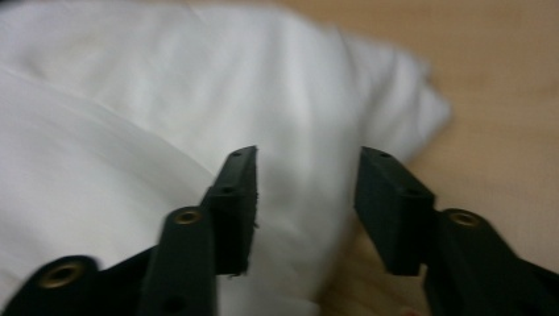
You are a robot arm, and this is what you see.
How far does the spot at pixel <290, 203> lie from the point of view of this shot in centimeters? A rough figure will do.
13 cm
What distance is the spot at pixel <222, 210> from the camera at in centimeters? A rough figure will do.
7 cm
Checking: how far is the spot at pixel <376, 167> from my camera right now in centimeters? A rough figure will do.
8 cm
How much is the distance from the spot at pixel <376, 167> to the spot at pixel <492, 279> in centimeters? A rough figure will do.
4 cm
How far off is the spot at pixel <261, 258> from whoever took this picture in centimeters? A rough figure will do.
11 cm
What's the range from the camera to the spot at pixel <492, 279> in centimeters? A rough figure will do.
5 cm
